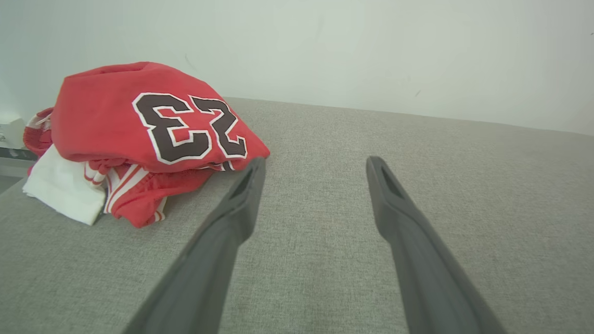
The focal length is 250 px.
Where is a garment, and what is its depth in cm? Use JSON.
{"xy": [140, 122], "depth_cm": 19.9}
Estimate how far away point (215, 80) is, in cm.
64.4
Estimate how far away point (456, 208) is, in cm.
25.9
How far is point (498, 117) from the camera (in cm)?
66.2
